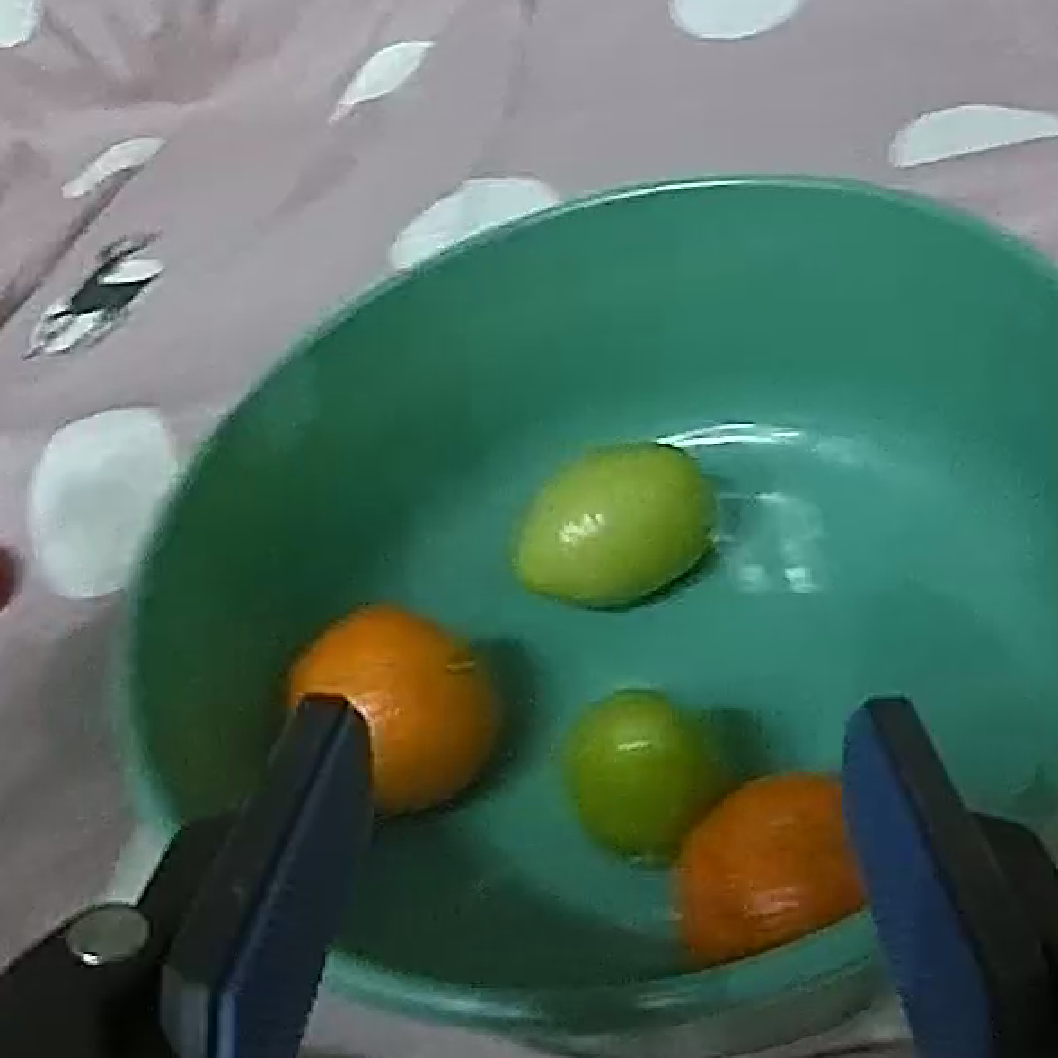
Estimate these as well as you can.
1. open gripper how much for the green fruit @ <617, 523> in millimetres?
48
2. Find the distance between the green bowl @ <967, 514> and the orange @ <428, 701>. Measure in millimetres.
132
